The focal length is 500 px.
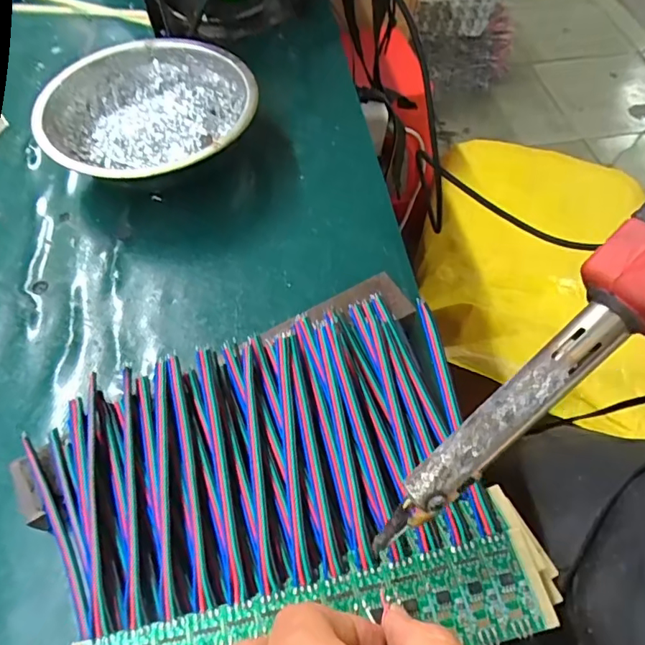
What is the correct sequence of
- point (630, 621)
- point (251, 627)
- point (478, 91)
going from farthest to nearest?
point (478, 91), point (630, 621), point (251, 627)

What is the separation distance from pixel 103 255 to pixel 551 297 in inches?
32.63

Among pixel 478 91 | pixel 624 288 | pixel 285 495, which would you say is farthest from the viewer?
pixel 478 91

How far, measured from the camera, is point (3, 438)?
23.2cm

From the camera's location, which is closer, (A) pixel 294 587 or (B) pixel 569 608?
(A) pixel 294 587

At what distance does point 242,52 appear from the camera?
401 mm

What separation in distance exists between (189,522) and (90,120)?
268mm

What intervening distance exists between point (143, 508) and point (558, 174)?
1201 mm

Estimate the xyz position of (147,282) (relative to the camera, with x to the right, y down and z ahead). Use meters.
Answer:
(-0.097, -0.022, 0.276)

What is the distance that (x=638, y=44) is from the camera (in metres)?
1.67

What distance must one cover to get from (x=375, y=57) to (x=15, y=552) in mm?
494

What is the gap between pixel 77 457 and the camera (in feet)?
0.66

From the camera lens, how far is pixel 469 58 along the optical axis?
1.56 meters

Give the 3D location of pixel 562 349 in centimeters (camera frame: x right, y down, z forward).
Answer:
(7.4, 0.8, 15.4)

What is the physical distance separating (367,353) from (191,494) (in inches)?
3.74

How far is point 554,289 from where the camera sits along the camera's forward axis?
92.0cm

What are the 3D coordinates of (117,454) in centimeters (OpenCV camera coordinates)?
(-8.4, 5.4, 20.4)

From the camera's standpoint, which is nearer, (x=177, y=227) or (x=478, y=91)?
(x=177, y=227)

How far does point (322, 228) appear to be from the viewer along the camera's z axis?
0.966 feet

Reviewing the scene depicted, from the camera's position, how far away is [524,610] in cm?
17.6

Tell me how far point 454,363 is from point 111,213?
0.44m

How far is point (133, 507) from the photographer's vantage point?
7.77 inches

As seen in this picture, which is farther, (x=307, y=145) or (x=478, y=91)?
(x=478, y=91)
